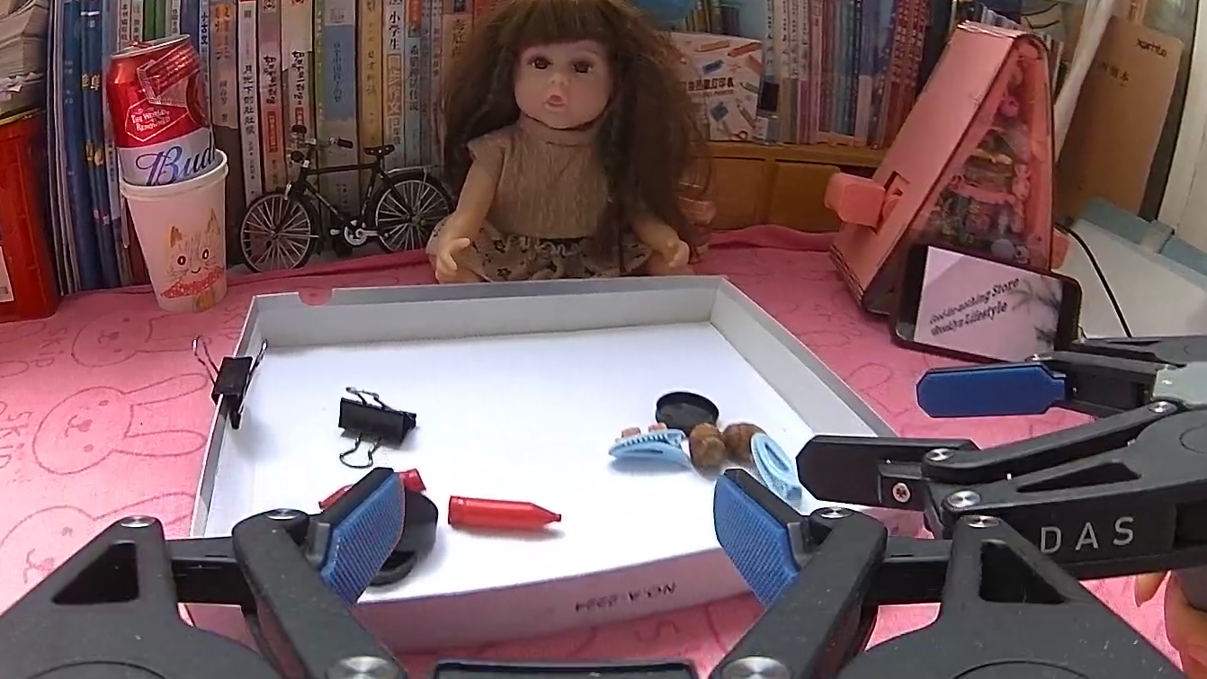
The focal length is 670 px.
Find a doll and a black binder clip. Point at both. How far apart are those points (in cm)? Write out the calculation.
Doll: pixel (575, 147), depth: about 46.0 cm
Black binder clip: pixel (365, 418), depth: about 30.8 cm
Gap across the image: about 19.6 cm
Depth gap = 46.0 - 30.8 = 15.2 cm
Distance = sqrt(gap across the image^2 + depth gap^2) = sqrt(19.6^2 + 15.2^2) = 24.8 cm
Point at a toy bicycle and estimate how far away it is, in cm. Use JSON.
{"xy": [290, 223], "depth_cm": 48.1}
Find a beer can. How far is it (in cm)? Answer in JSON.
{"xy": [155, 81], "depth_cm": 33.4}
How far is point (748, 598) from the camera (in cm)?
24.3
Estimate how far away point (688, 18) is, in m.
0.578
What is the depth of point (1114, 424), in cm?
11.5
